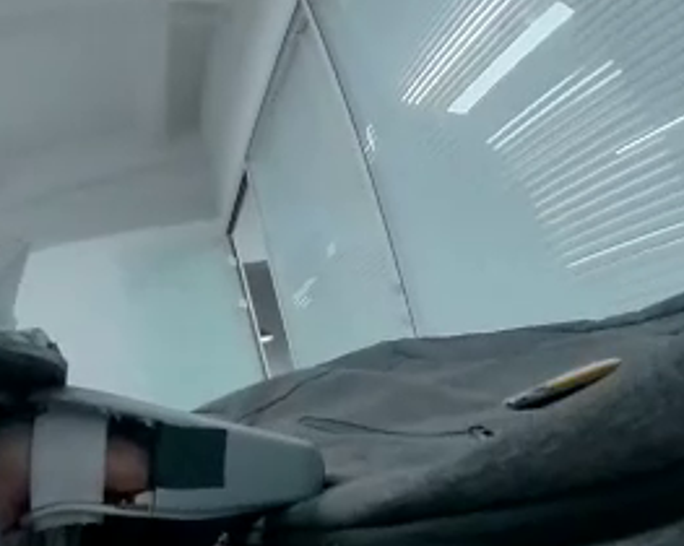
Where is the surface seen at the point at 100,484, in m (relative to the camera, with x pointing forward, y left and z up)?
(0.084, 0.067, -0.053)

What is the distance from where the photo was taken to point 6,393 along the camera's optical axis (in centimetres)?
8.0

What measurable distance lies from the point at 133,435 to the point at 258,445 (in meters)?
0.040

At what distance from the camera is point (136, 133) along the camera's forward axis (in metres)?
3.452

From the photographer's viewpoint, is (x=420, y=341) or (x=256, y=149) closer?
(x=420, y=341)

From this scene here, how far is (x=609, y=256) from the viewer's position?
63.1 centimetres

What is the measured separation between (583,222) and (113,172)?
3591 mm

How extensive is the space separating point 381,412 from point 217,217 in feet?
11.167

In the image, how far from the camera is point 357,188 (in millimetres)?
1378

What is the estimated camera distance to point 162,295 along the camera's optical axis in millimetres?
3006

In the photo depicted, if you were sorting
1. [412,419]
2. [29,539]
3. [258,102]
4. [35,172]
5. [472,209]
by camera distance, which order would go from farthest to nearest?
[35,172], [258,102], [472,209], [412,419], [29,539]

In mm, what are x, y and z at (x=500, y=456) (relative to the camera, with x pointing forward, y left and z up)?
(74, -35, -37)

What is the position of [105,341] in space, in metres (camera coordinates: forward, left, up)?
(2.710, 1.806, -0.433)

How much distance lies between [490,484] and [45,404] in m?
0.113

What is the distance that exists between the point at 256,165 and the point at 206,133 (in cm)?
133.9

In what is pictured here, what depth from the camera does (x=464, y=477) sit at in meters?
0.077

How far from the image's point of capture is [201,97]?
11.133ft

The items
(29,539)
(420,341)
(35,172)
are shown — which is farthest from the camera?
(35,172)

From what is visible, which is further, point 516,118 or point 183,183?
point 183,183

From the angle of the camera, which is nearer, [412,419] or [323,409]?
[412,419]

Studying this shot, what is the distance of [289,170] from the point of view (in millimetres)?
1932

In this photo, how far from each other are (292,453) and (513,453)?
0.080m

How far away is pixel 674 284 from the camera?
52.5cm
